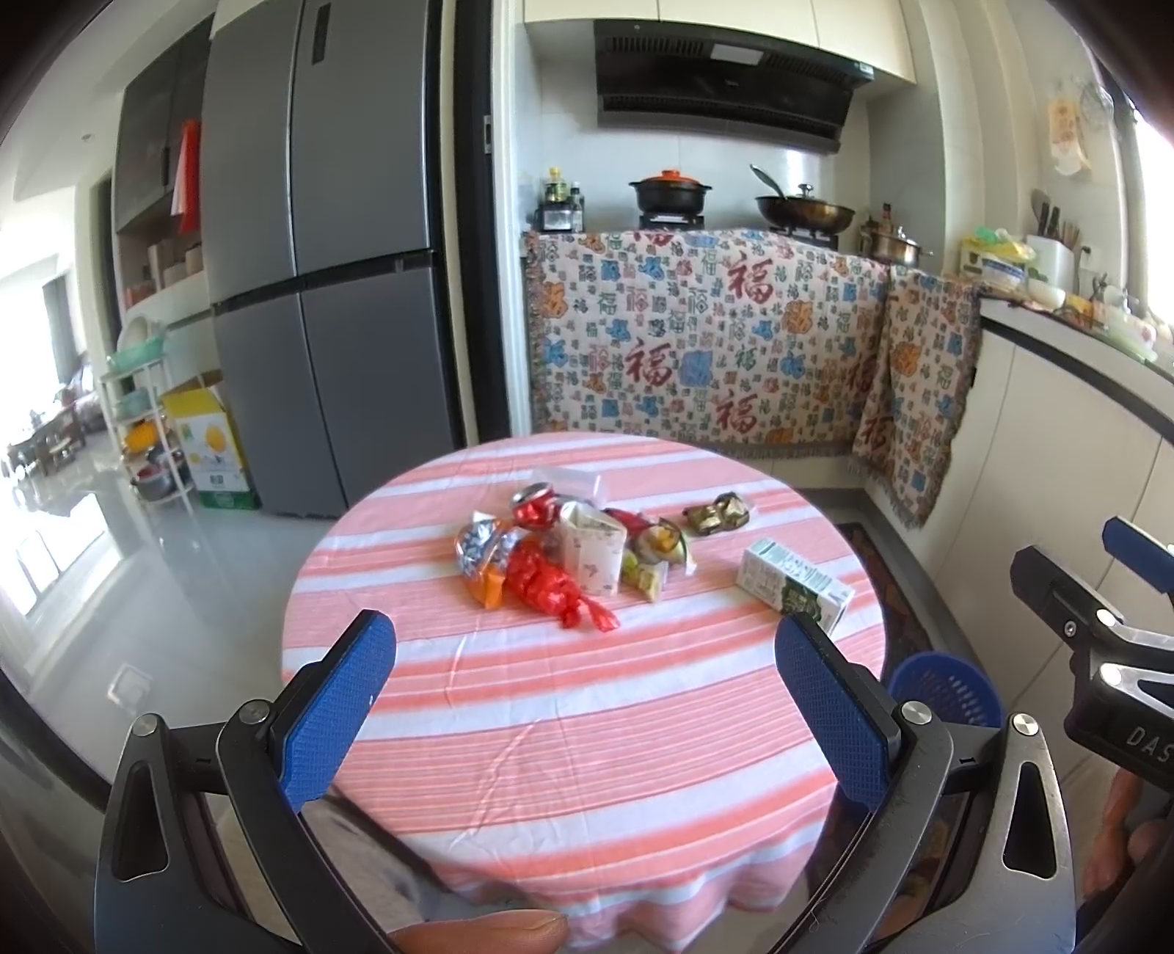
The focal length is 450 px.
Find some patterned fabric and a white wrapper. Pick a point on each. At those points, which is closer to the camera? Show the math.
Patterned fabric: pixel (739, 343), depth ~ 104.1 cm
White wrapper: pixel (593, 538), depth ~ 40.8 cm
Depths: 40.8 < 104.1
Closer to the camera: white wrapper
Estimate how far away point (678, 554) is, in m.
0.44
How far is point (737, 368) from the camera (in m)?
1.08
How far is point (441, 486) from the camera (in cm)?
62.5
